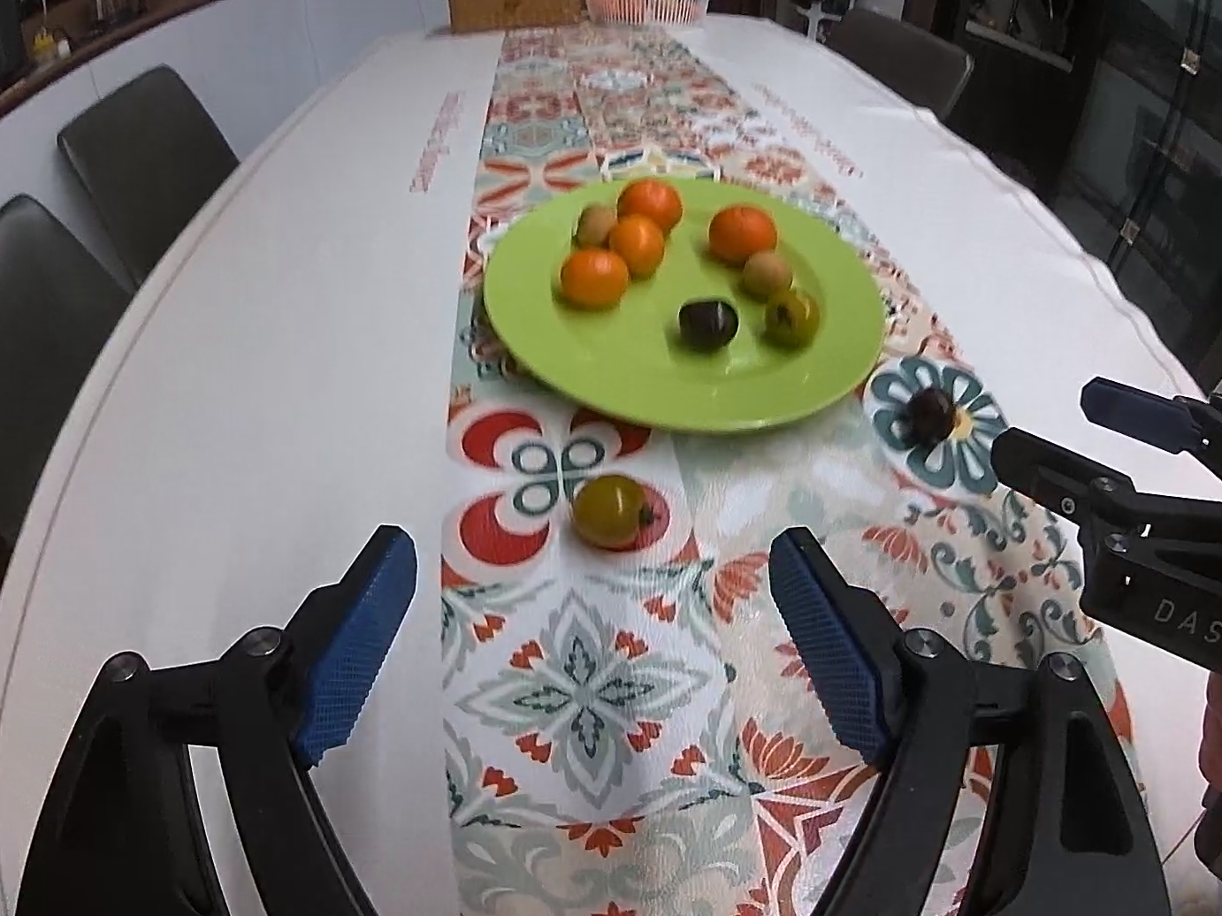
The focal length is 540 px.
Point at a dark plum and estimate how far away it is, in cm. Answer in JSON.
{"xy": [706, 321], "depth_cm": 25.6}
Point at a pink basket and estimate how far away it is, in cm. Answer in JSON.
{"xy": [648, 0], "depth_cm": 84.3}
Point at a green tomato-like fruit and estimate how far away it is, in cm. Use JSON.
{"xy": [607, 510], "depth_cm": 19.3}
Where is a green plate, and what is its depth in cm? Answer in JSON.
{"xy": [644, 391], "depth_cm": 23.8}
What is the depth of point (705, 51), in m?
0.73
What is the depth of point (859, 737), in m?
0.06
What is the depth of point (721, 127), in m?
0.49
